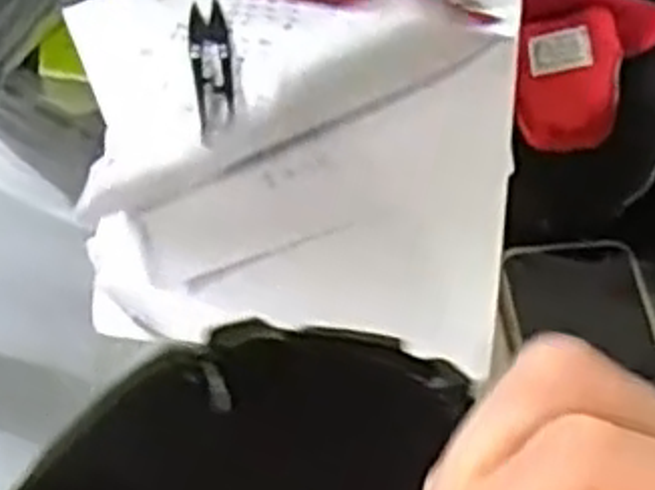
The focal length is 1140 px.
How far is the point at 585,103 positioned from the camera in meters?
0.687

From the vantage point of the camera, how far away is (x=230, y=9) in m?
0.635

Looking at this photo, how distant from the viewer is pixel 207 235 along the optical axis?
56.0 centimetres

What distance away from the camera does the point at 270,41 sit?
0.621 metres

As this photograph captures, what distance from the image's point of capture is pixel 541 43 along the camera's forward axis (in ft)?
2.295

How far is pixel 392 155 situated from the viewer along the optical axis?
22.92 inches

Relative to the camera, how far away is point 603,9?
0.703m

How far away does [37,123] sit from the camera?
0.731m

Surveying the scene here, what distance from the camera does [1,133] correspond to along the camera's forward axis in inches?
28.30
